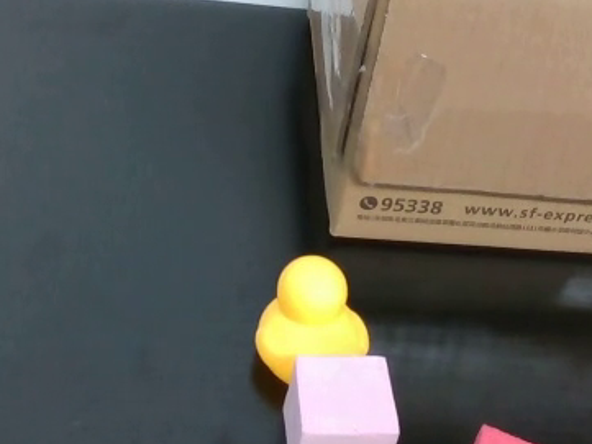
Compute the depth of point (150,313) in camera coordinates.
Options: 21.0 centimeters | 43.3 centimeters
43.3 centimeters
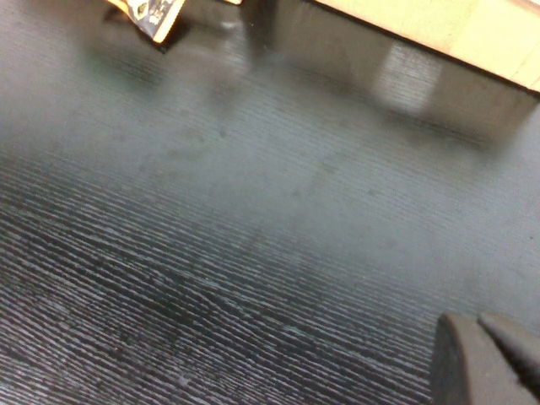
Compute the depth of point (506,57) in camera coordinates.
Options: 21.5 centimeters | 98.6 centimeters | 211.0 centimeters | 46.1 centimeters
46.1 centimeters
